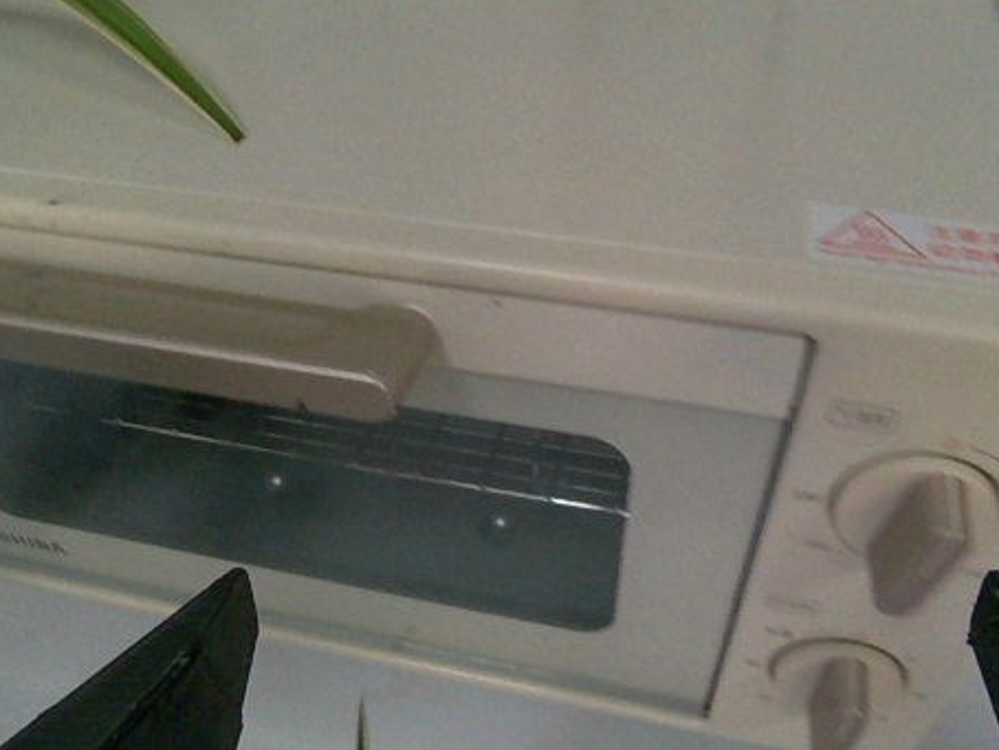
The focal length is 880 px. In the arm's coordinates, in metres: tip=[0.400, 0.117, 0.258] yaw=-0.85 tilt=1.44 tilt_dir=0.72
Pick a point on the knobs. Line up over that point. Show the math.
Knobs: at (912, 528)
Going straight down, the gripper lands at: (587, 687)
Offset right in the image ≈ 0.074 m
Offset up in the image ≈ 0.066 m
Image right, in the arm's axes = (cos(yaw), sin(yaw)) = (cos(-0.85), sin(-0.85)) = (0.660, -0.751)
Image up, in the arm's axes = (-sin(yaw), cos(yaw)) = (0.751, 0.660)
Move = offset right · image right + offset up · image up = 0.074 · (0.660, -0.751) + 0.066 · (0.751, 0.660) = (0.098, -0.012) m
Target = tip + move = (0.400, 0.117) + (0.098, -0.012) = (0.498, 0.105) m
Distance to move = √(0.098² + (-0.012)²) = 0.099 m
Lined up before the move (within 0.02 m)? 0.099 ≥ 0.02, so no
